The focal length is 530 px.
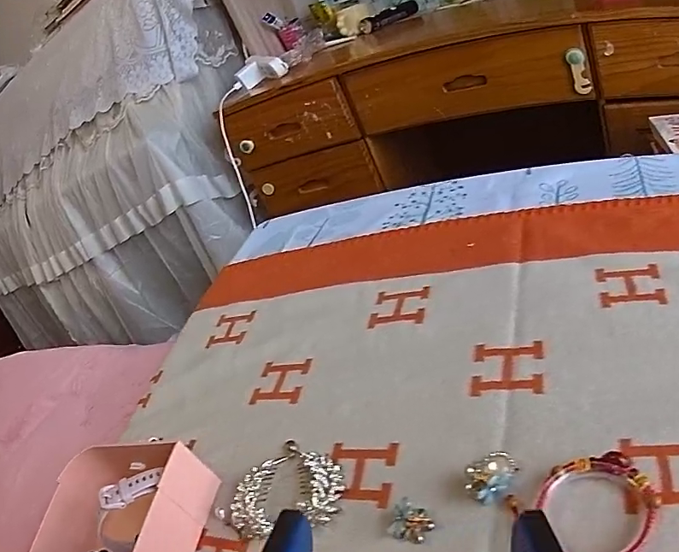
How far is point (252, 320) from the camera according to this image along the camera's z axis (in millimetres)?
482

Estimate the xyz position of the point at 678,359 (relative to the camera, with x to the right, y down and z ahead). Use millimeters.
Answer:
(194, 40, 253)

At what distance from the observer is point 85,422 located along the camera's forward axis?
2.442 ft

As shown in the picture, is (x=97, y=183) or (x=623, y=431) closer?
(x=623, y=431)

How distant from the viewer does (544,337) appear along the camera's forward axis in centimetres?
31.4

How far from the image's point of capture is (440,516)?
0.245m

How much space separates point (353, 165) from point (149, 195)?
54.0 centimetres

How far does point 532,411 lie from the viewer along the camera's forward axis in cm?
27.2

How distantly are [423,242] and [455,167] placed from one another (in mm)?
757

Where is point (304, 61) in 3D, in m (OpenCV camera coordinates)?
(-0.100, -0.543, 1.245)

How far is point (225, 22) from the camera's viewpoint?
1.321 meters

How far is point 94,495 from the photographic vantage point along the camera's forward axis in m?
0.365

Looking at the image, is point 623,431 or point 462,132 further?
point 462,132

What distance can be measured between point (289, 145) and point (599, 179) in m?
0.851

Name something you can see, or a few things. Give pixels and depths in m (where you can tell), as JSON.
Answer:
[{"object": "red cord bracelet", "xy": [605, 520]}, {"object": "flower brooch", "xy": [409, 522], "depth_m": 0.247}]

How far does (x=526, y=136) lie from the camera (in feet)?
3.304

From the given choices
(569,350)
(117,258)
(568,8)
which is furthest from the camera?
(117,258)

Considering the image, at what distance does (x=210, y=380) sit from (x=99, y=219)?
120.3 cm
